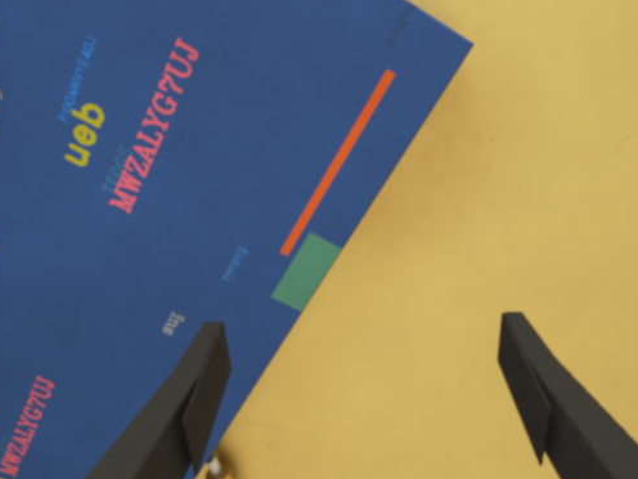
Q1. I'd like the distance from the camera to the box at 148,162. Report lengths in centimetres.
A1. Estimated at 17 centimetres.

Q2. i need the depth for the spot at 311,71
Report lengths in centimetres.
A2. I'd say 15 centimetres.

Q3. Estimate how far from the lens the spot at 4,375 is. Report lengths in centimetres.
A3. About 21 centimetres.

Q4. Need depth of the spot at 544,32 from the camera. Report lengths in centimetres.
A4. It's about 17 centimetres away.

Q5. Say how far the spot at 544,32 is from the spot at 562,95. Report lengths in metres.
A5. It comes to 0.02 metres.

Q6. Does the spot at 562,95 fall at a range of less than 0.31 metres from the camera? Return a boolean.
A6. true

